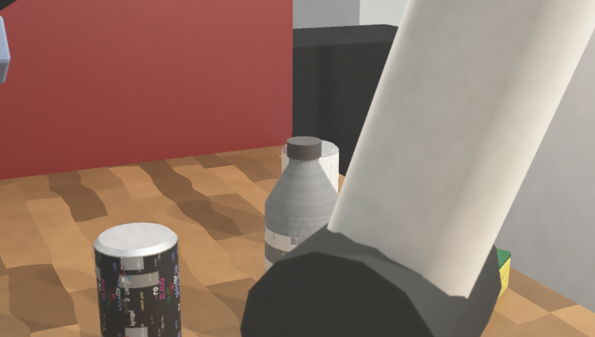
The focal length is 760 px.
Operator: Estimate the camera's range to the surface at 576,70.
Robot: 43.1in
Operator: whether the surface at 102,202 is farther from the viewer than the surface at 583,332
Robot: yes
Operator: Can you tell how far the surface at 455,53 is from the camera?
Robot: 12.0in
Operator: the surface at 256,201 or the surface at 314,225 nearer to camera
Robot: the surface at 314,225
Operator: please estimate depth for the surface at 250,102
Robot: 51.0in
